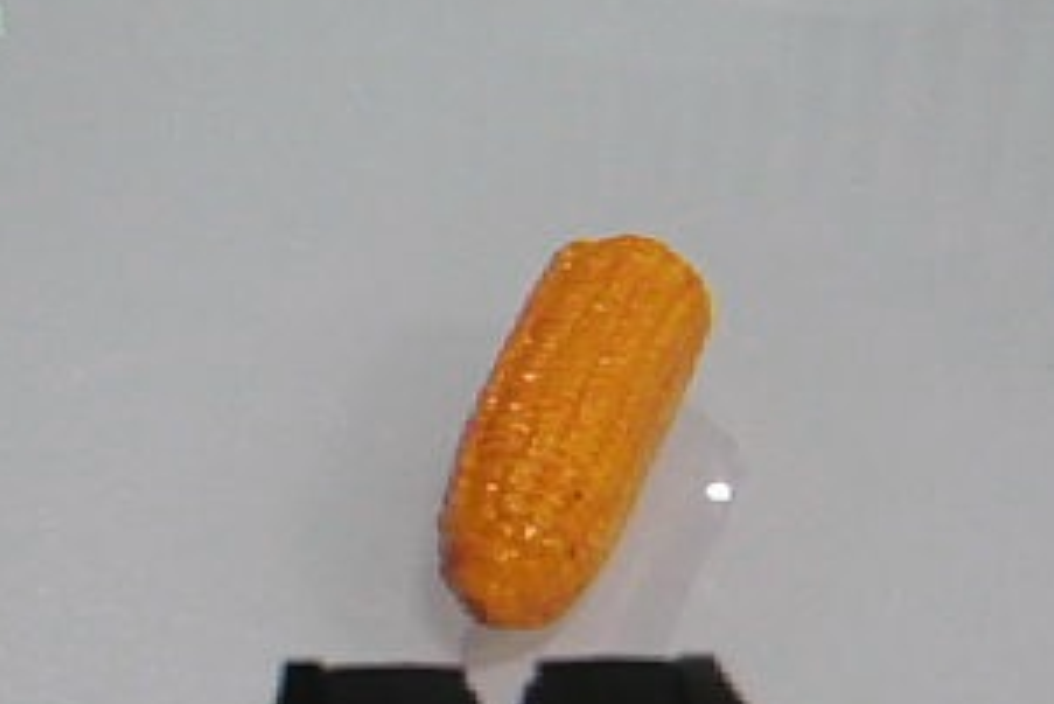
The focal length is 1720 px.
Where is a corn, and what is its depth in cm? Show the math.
Location: (576, 408)
Opposite edges: (480, 391), (646, 466)
Size in pixels = √((646 − 480)² + (466 − 391)²) = 182 px
Real size ≈ 4.2 cm
Distance = focal length × real size / size in pixels = 1720 × 4.2 / 182 = 39.7 cm
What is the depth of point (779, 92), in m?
0.65
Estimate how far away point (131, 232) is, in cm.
52.9
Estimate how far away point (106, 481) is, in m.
0.42
